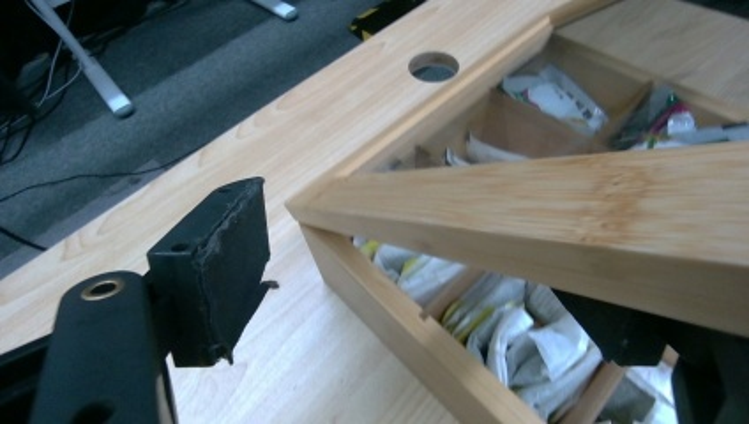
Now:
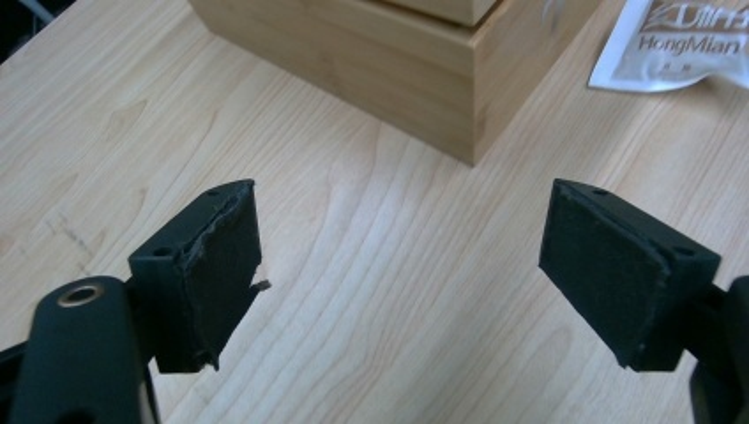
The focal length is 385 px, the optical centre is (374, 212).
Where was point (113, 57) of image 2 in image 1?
hidden
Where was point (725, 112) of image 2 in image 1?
out of view
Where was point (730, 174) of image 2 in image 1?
out of view
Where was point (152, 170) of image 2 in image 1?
out of view
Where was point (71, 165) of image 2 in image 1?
out of view
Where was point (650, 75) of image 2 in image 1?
out of view
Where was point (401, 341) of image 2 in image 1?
out of view
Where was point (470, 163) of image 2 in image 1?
out of view
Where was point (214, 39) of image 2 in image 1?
[330, 296]
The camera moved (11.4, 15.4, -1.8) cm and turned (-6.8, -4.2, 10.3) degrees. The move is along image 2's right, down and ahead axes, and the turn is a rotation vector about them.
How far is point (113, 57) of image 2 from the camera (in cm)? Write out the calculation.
Same point in image 1: hidden, so can't triangulate
Depth ≈ 29.9 cm
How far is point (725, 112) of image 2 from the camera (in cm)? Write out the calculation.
Same point in image 1: out of view, so can't triangulate
Depth ≈ 17.0 cm
